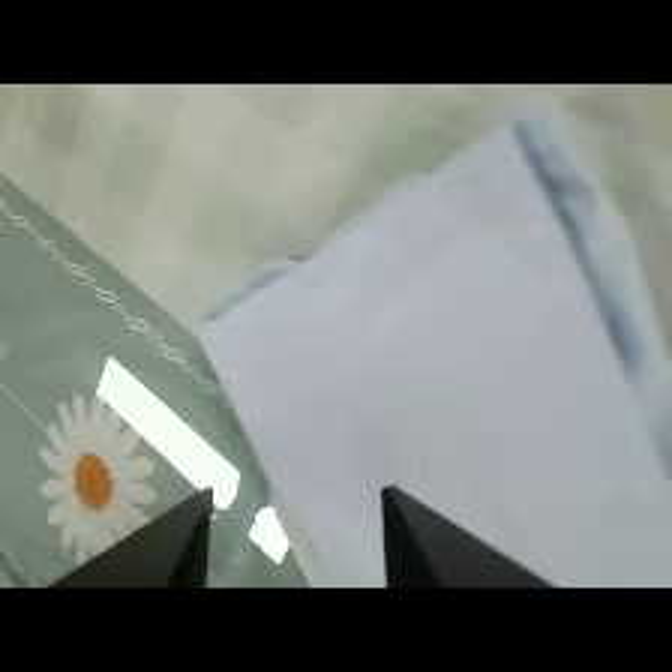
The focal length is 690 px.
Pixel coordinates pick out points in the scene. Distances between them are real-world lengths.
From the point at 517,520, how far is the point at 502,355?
0.07 metres

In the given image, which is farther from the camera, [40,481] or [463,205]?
[40,481]

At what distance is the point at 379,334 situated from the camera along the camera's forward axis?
317 millimetres

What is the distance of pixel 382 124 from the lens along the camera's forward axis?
29.8cm

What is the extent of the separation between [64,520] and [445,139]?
34.3cm

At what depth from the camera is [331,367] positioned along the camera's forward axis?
0.33 meters

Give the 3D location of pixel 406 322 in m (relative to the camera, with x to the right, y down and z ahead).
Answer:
(0.052, -0.023, 0.309)

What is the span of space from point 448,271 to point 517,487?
0.10 meters

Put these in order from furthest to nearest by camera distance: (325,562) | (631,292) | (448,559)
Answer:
1. (325,562)
2. (631,292)
3. (448,559)

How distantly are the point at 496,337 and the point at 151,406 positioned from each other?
20.9 cm

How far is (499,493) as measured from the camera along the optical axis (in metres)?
0.29

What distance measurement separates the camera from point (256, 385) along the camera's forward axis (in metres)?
0.36

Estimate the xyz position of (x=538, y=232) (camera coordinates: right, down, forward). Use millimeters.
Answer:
(98, -56, 275)

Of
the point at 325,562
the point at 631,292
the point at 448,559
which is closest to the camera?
the point at 448,559

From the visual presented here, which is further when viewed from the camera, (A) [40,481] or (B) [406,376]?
(A) [40,481]

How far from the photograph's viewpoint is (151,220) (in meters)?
0.39

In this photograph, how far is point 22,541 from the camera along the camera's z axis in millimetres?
497

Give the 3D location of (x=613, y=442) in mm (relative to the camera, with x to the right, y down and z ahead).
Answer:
(123, 26, 265)

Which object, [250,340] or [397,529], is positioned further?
[250,340]

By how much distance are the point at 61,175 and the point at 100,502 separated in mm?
207

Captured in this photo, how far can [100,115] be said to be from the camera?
402 mm

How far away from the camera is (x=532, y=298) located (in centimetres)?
27.8
